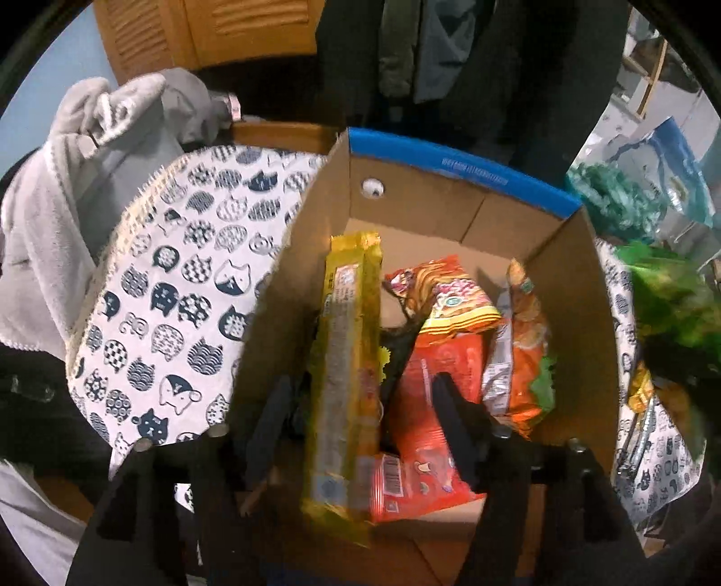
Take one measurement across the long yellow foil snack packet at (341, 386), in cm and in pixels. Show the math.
Actual size ~ 4.0 cm
Edge pixels: (310, 385), (380, 389)
Apparent size = sqrt((380 - 310)**2 + (389 - 385)**2) = 70 px
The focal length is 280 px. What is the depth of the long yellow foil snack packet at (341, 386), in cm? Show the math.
Depth = focal length * actual size / apparent size = 280 * 4.0 / 70 = 16.0 cm
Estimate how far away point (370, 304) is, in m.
0.18
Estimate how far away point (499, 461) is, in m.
0.06
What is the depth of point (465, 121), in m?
0.43
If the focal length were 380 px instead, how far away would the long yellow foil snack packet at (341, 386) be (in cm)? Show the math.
Depth = focal length * actual size / apparent size = 380 * 4.0 / 70 = 21.7 cm
